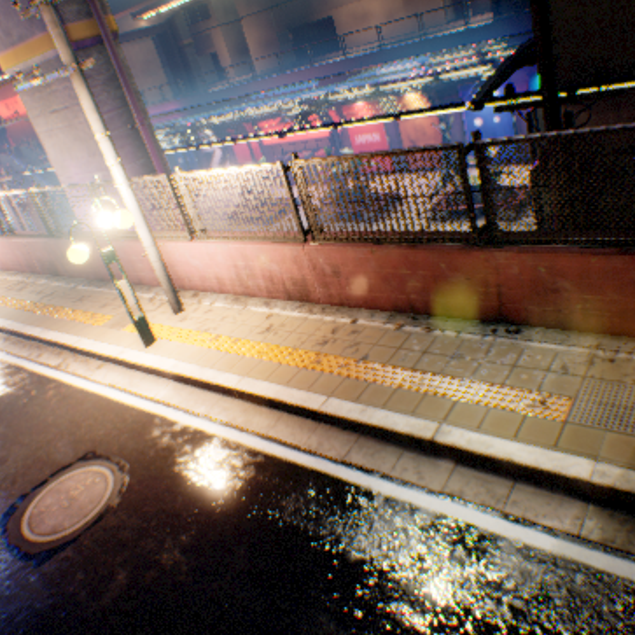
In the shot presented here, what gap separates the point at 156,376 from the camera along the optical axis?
27.3 feet

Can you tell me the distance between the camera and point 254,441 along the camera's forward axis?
650 cm

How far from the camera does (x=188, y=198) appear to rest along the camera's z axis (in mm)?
9048

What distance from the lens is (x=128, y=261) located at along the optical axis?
1105 cm

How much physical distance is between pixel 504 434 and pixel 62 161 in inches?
503

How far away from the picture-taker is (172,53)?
50995mm

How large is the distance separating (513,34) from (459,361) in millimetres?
25009

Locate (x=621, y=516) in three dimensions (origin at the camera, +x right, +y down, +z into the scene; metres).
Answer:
(2.33, 1.51, 4.51)

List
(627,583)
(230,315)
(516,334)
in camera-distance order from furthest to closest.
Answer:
(230,315) → (516,334) → (627,583)

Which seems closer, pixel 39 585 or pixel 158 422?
pixel 39 585

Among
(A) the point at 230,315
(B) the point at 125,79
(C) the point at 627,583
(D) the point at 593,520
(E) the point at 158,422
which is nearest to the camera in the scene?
(C) the point at 627,583

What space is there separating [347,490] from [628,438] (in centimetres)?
250

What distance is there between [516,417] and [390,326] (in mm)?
2333

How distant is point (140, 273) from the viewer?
1102 centimetres

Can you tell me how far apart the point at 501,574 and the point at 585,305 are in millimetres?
2943

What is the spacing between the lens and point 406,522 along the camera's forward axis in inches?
198

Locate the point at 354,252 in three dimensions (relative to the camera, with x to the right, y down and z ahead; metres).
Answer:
(0.48, -0.88, 7.42)

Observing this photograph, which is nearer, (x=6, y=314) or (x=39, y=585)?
(x=39, y=585)

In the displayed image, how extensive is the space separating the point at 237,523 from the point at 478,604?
2.31 meters

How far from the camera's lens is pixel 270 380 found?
7086 mm

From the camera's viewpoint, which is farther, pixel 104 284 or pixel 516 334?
pixel 104 284

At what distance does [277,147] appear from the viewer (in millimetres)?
37977

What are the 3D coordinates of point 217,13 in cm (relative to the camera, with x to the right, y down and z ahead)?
(-1122, -3411, 5974)
